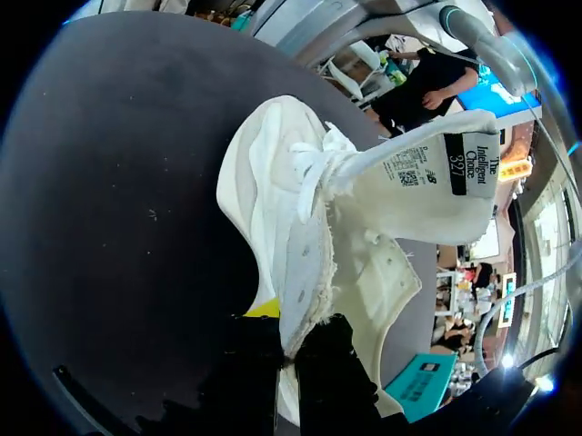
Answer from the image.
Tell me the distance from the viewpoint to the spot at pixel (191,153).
0.142 metres
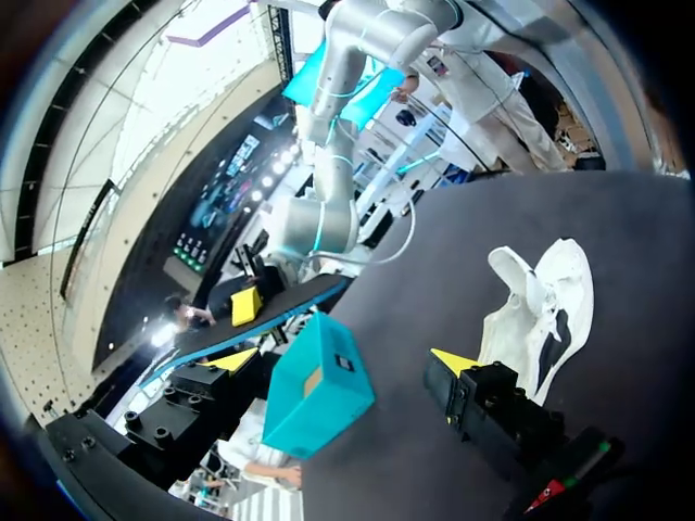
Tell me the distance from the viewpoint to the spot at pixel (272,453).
1.030 metres
